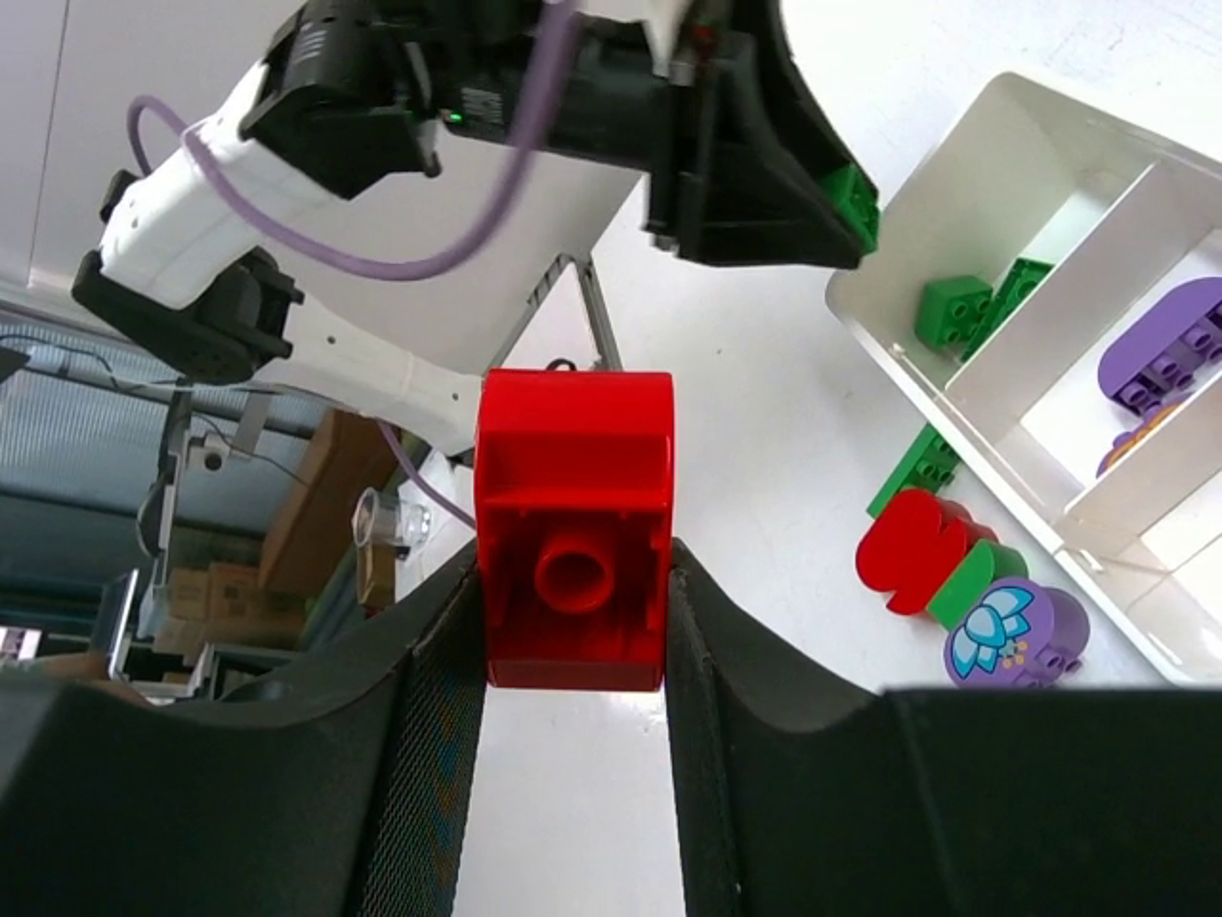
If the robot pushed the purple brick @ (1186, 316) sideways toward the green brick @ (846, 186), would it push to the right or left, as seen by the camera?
left
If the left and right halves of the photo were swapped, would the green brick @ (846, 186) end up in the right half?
no
